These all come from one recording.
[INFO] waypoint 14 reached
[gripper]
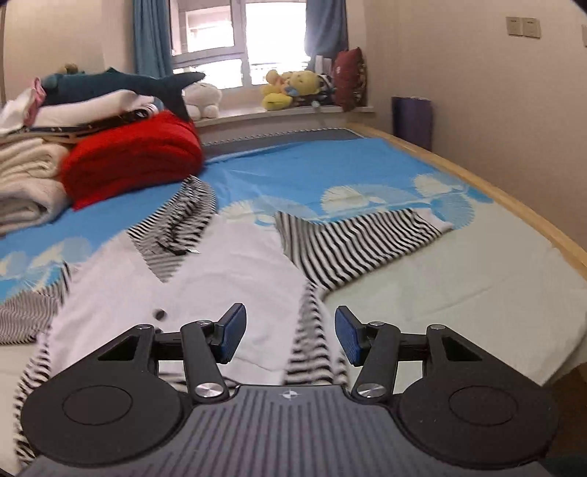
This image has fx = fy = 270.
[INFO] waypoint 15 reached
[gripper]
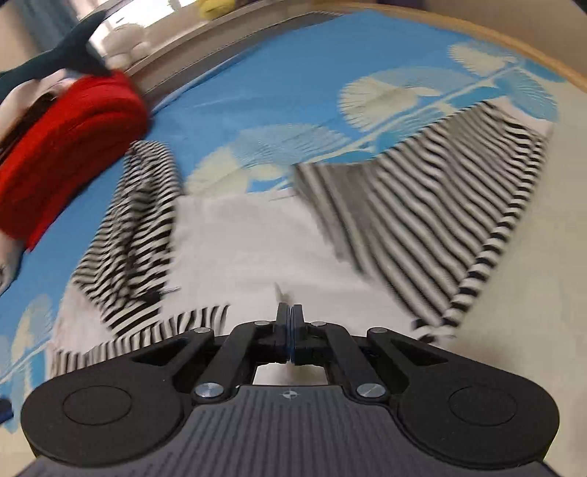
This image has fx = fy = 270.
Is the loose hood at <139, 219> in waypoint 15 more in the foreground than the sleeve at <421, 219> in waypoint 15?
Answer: No.
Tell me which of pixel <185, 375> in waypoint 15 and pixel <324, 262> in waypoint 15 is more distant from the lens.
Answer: Pixel <324, 262> in waypoint 15.
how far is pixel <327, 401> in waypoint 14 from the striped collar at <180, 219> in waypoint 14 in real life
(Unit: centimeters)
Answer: 66.1cm.
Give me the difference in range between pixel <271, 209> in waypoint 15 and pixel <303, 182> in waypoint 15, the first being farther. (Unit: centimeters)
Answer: 4.4cm.
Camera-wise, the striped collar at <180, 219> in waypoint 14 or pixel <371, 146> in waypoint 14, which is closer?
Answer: The striped collar at <180, 219> in waypoint 14.
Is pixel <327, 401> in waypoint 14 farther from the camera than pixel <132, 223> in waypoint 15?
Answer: No.
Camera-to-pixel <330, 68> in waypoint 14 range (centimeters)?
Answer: 161.0cm.
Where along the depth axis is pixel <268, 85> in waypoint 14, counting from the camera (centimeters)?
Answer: 143.9cm.
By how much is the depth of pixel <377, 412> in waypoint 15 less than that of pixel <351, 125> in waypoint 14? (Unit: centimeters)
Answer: 138.1cm.
